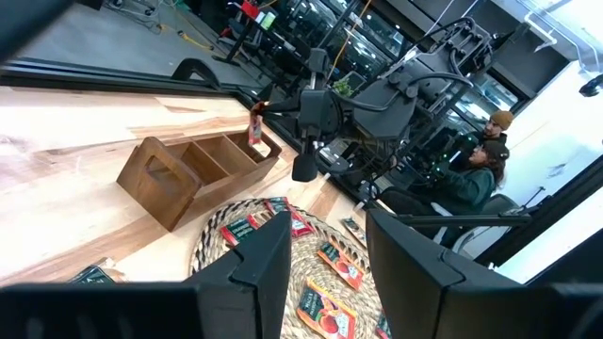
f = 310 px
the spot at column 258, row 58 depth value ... 4.01 meters
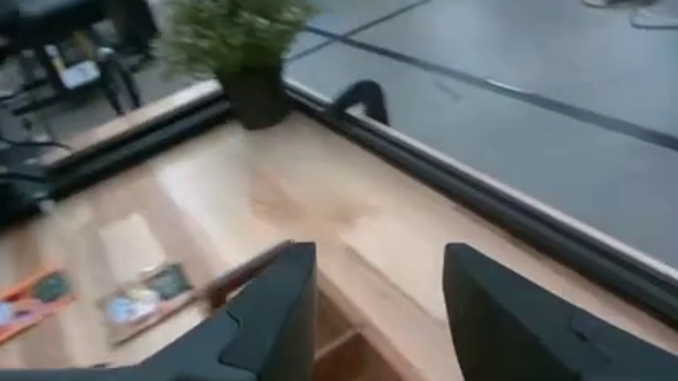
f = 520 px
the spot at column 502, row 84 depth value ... 2.42 meters
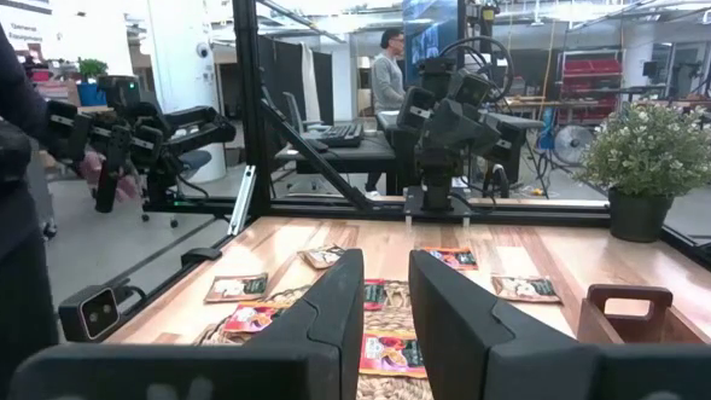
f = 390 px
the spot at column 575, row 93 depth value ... 4.24 meters
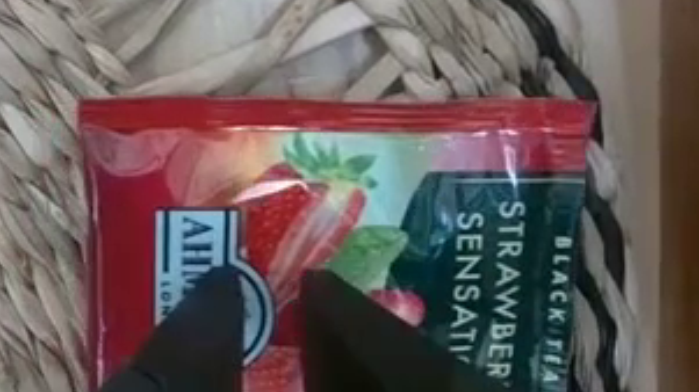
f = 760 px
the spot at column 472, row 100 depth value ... 0.11 meters
